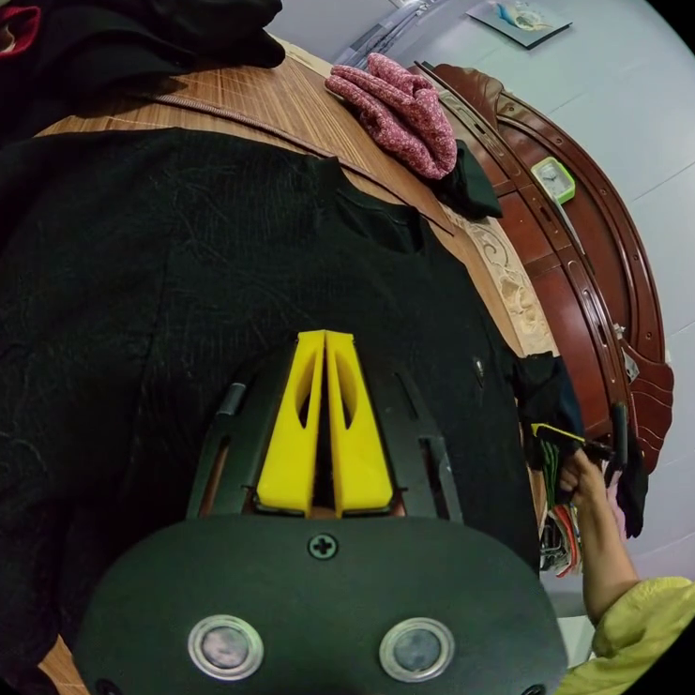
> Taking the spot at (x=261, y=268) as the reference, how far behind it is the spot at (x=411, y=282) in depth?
14.0 cm
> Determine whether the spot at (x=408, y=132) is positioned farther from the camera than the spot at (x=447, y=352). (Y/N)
Y
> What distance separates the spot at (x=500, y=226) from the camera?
92.3 cm
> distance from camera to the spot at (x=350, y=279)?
22.2 cm
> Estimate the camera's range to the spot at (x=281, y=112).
29.8 cm
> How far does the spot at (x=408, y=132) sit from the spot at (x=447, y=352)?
60.3 cm
